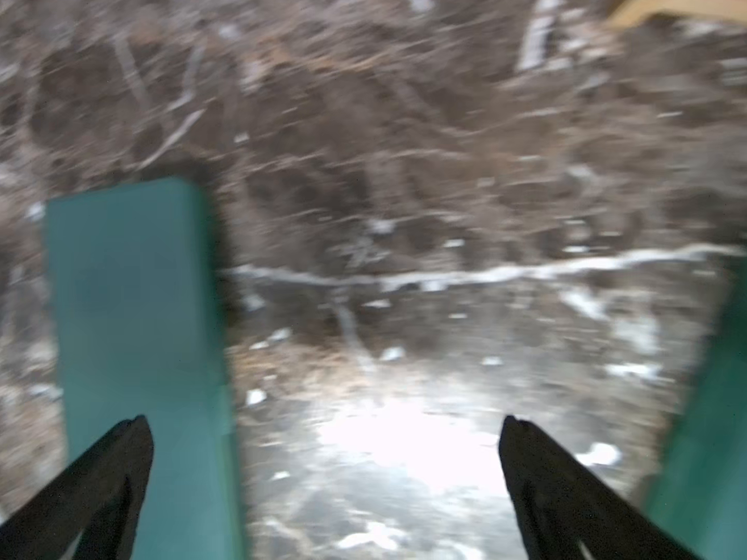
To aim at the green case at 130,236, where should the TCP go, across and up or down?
Left by 8.7 cm / up by 2.1 cm
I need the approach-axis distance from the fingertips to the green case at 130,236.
About 7.3 cm
